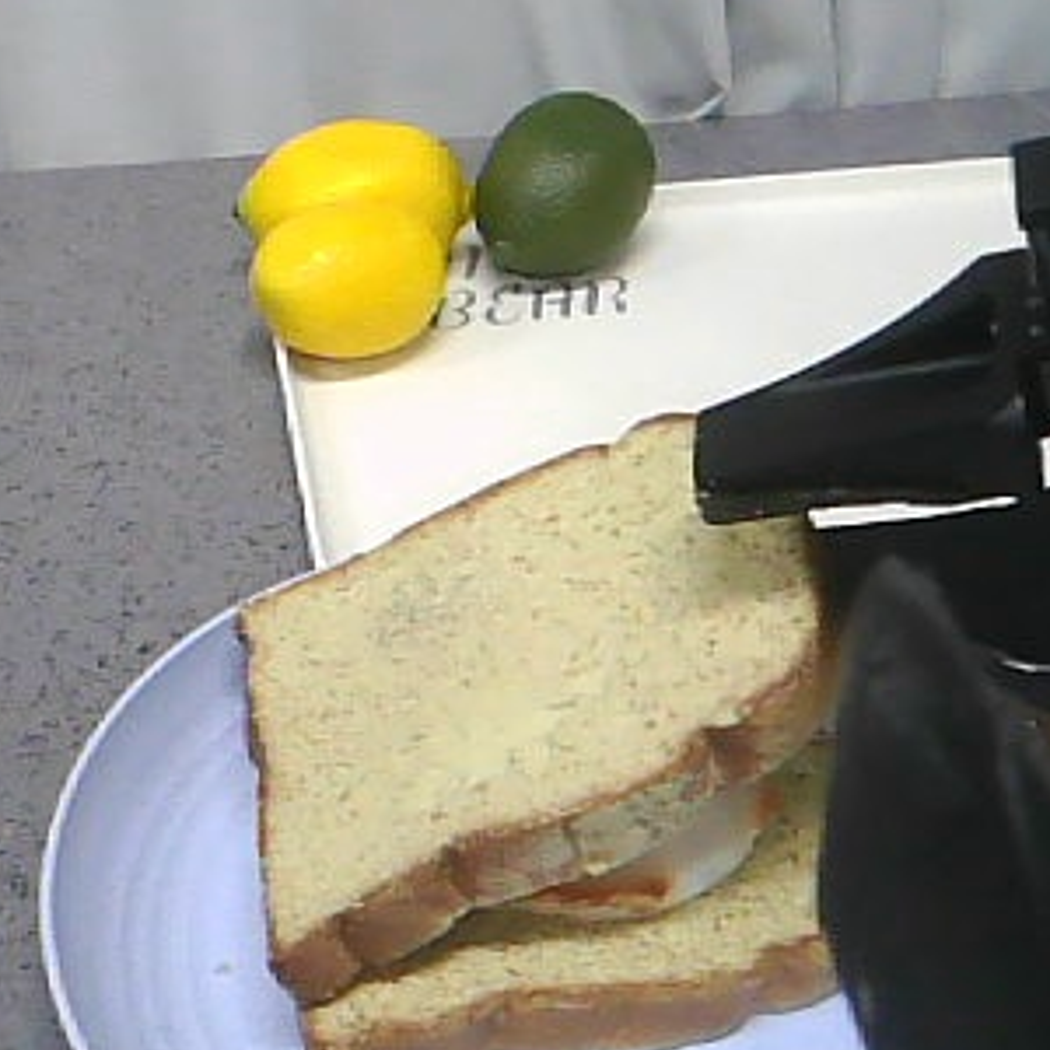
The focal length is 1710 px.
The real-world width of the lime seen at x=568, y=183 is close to 6.8 cm.
